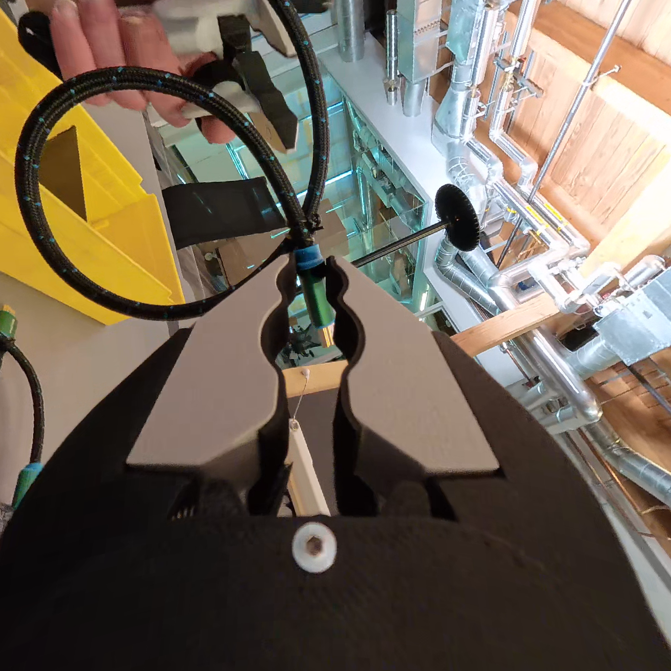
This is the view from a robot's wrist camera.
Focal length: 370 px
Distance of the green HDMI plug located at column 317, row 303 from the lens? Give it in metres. Roughly 0.145m.
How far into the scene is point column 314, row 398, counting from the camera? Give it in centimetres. Its depth is about 47.6cm.
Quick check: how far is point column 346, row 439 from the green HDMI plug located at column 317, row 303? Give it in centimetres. Straight line: 7.3cm.
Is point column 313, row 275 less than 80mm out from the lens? no
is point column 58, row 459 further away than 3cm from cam yes
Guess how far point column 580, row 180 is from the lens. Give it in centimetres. The depth is 314.1cm.
